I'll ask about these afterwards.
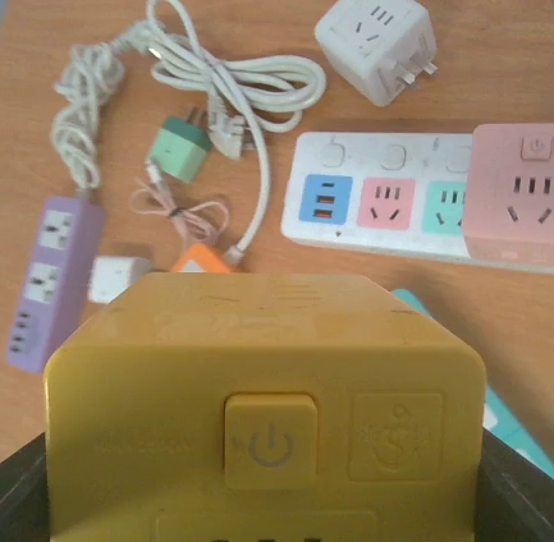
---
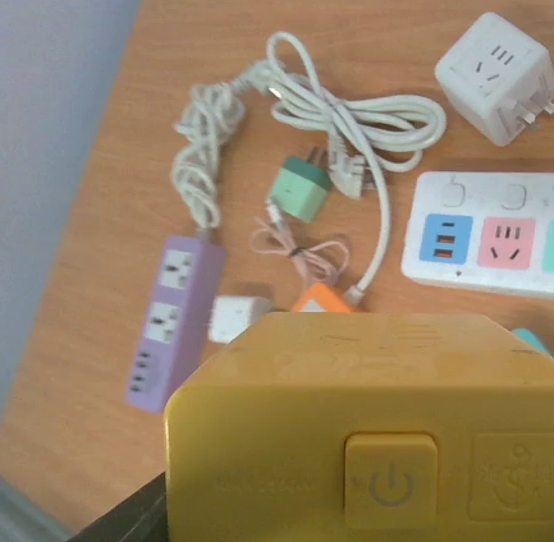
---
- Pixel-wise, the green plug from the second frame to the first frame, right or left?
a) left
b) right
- a)
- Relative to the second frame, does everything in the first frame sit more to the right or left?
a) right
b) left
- b)
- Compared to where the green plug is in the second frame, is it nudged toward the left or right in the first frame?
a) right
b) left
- b)
